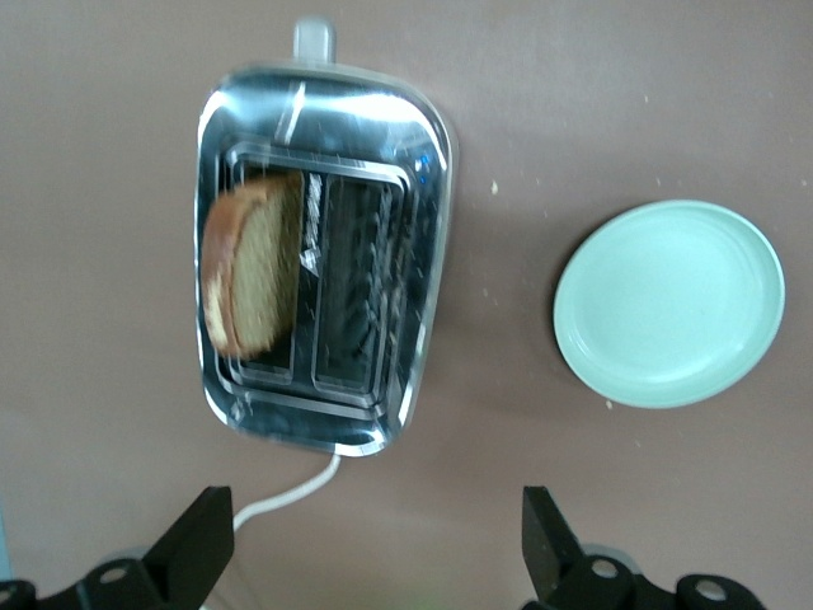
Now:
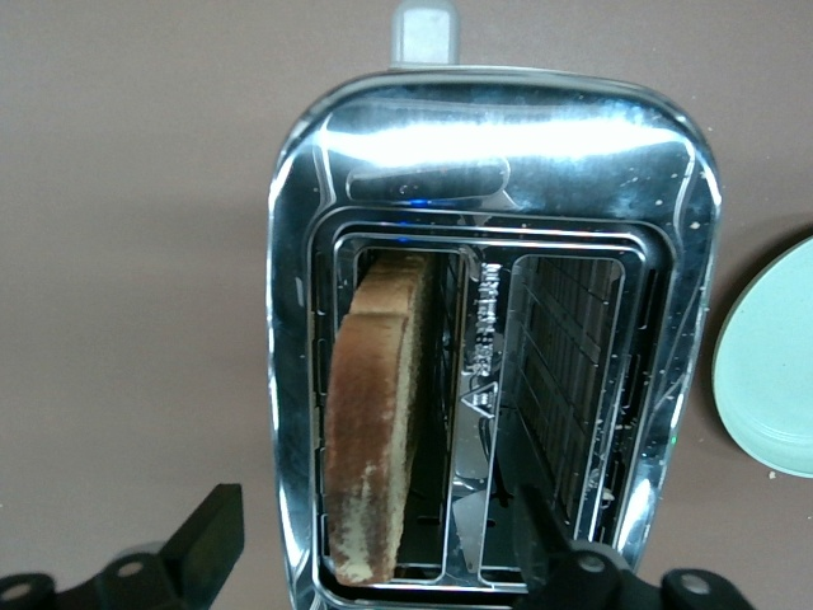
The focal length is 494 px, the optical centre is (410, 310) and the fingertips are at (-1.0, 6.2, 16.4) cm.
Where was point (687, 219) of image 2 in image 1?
[423, 165]
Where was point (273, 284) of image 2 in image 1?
[199, 176]
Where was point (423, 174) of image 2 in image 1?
[278, 122]
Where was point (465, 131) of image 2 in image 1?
[299, 100]
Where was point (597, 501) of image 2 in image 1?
[383, 337]
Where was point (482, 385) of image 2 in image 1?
[308, 248]
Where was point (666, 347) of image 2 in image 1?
[415, 240]
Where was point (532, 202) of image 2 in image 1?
[336, 146]
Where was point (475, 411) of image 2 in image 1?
[307, 267]
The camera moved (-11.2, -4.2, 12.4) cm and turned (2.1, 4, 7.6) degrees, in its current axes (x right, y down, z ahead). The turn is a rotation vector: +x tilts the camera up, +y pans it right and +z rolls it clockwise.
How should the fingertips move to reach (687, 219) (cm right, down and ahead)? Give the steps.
Same point in image 1: (423, 165)
Lens distortion: small
Without the rotation = (423, 165) rotated by (-2.1, -4, -7.6) degrees = (371, 186)
Shift in x = 371 − 687 = -316 px
Pixels from centre = 371 − 410 = -39 px
Depth = (focal length × move right − pixels from centre × move ahead) ÷ shift = (494 × (-11.2) − (-39) × 12.4) ÷ (-316) = (-5532.8 − (-483.6)) ÷ (-316) = -5049.2 ÷ (-316) = 16.0 cm
Right of the camera = (x − centre x) × depth ÷ focal length = (687 − 410) × 16.0 ÷ 494 = 9.0 cm
Down from the camera = (y − centre y) × depth ÷ focal length = (219 − 310) × 16.0 ÷ 494 = -2.9 cm
From the fingertips = (right, down, depth) − fingertips = (9.0, -2.9, 16.0) − (-1.0, 6.2, 16.4) = (10.0, -9.1, -0.4) cm
Between the fingers? no
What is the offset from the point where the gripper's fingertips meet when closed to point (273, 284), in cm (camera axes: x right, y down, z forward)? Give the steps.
Same point in image 1: (199, 176)
Lens distortion: small
Without the rotation = (199, 176) rotated by (-2.1, -4, -7.6) degrees = (144, 223)
Shift in x = 144 − 273 = -129 px
Pixels from centre = 144 − 410 = -266 px
Depth = (focal length × move right − pixels from centre × move ahead) ÷ shift = (494 × (-11.2) − (-266) × 12.4) ÷ (-129) = (-5532.8 − (-3298.4)) ÷ (-129) = -2234.4 ÷ (-129) = 17.3 cm
Right of the camera = (x − centre x) × depth ÷ focal length = (273 − 410) × 17.3 ÷ 494 = -4.8 cm
Down from the camera = (y − centre y) × depth ÷ focal length = (284 − 310) × 17.3 ÷ 494 = -0.9 cm
From the fingertips = (right, down, depth) − fingertips = (-4.8, -0.9, 17.3) − (-1.0, 6.2, 16.4) = (-3.8, -7.1, 0.9) cm
Between the fingers? no
